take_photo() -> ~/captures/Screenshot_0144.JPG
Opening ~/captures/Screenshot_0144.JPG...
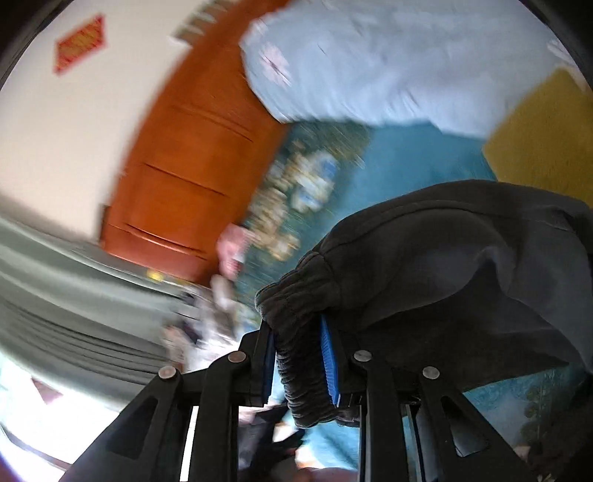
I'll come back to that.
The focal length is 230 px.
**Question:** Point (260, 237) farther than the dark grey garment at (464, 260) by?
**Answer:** approximately 0.66 m

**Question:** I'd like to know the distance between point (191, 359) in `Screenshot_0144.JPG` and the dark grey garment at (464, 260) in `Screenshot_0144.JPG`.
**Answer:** approximately 1.01 m

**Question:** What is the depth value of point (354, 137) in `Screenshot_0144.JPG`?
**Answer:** approximately 0.52 m

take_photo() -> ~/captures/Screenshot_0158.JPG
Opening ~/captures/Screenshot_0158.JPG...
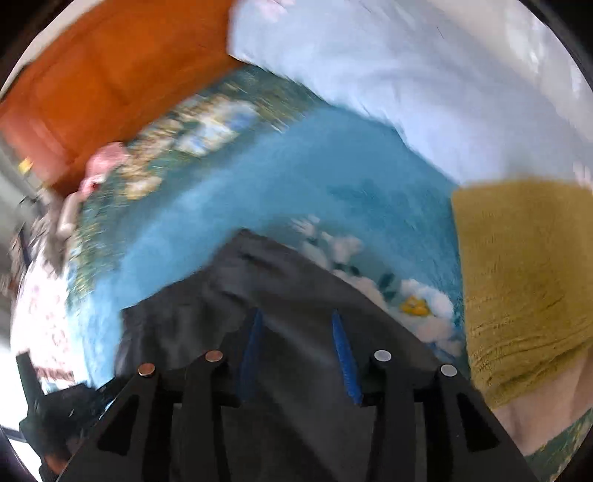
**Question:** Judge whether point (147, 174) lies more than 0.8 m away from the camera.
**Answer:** no

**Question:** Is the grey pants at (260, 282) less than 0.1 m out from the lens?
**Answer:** no

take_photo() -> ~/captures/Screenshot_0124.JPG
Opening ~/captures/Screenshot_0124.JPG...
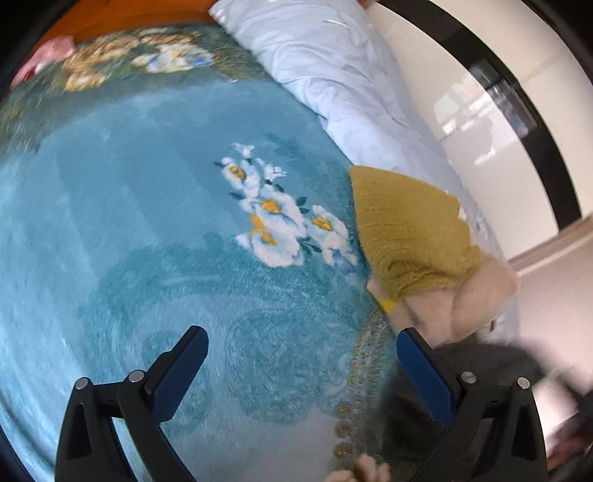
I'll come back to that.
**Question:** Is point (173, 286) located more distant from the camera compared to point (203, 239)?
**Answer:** no

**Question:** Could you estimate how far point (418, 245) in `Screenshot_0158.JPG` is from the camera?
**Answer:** approximately 0.23 m

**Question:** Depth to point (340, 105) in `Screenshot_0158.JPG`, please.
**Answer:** approximately 0.37 m

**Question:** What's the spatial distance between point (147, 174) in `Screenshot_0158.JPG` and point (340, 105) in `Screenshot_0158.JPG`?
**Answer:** approximately 0.46 m

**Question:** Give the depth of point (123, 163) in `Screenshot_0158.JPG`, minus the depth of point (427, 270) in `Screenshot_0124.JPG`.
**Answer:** 0.22 m

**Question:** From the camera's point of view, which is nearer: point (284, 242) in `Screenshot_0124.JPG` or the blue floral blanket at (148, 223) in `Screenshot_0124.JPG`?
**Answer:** the blue floral blanket at (148, 223) in `Screenshot_0124.JPG`

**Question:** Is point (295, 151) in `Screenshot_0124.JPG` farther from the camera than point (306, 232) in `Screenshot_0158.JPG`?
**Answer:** yes

